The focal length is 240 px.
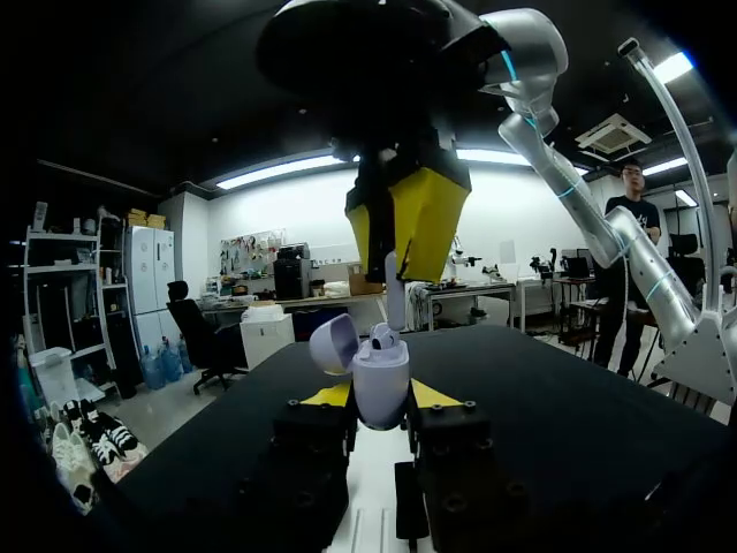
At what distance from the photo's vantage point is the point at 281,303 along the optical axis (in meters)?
2.596

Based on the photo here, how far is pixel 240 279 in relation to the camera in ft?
10.229

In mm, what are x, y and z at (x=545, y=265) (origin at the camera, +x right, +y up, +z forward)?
(2006, 309, 2568)

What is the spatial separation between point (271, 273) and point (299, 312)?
88.0cm

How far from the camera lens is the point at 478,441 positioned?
0.063m

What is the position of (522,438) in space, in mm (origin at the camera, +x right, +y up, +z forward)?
(155, -167, 205)

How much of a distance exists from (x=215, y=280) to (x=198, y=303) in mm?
597

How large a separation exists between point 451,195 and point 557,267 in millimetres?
3826

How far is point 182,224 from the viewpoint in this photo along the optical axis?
8.318 feet

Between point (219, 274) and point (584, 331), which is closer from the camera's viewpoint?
point (584, 331)

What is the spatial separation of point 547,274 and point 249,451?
3234 millimetres

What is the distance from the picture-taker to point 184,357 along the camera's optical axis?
7.006 feet

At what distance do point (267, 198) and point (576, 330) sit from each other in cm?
453.6

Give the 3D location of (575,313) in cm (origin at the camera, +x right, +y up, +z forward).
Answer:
(255.3, -32.0, 253.0)

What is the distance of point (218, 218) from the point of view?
3167 mm

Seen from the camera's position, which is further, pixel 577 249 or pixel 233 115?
pixel 577 249

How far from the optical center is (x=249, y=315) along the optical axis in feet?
6.676

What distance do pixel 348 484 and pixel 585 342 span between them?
313.6 centimetres

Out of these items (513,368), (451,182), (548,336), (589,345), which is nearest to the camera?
(451,182)

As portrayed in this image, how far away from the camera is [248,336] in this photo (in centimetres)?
199.8

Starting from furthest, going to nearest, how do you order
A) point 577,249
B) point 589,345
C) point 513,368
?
point 577,249 > point 589,345 > point 513,368

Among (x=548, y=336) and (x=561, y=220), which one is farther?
(x=561, y=220)

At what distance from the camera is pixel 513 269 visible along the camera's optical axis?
257.7 cm
